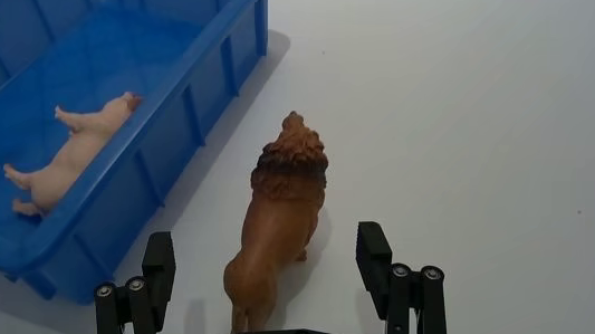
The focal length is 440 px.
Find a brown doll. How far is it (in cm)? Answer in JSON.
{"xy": [288, 180], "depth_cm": 18.6}
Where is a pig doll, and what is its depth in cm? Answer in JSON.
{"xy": [92, 130], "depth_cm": 24.3}
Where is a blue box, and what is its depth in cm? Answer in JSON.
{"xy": [106, 9], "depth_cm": 37.1}
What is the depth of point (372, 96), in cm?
29.9
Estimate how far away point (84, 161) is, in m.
0.230
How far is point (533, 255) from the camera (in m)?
0.220
